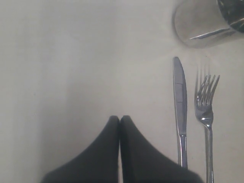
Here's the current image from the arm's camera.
The knife near column 180, row 110 lies at roughly 247 millimetres from the camera.
The range from the camera to the spot at column 25, row 55 is 203 millimetres.
The spot at column 107, row 144 sits 79 millimetres from the camera.
Between the knife near column 180, row 110 and the spot at column 107, row 144, the distance is 187 millimetres.
The range from the camera to the spot at column 15, row 161 is 196 millimetres.
A straight line from the spot at column 25, row 55 to the spot at column 48, row 41 would be 28 millimetres long.
